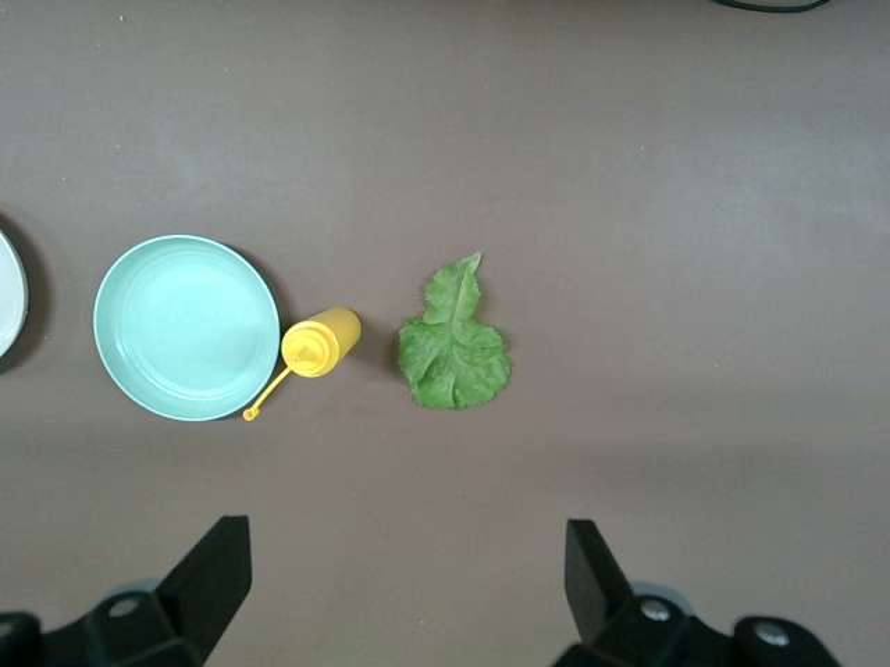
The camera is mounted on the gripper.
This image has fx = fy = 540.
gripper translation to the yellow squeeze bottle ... 3.7 inches to the left, then 0.9 inches up, then 10.8 inches forward
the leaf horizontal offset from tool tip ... 0.9 inches to the right
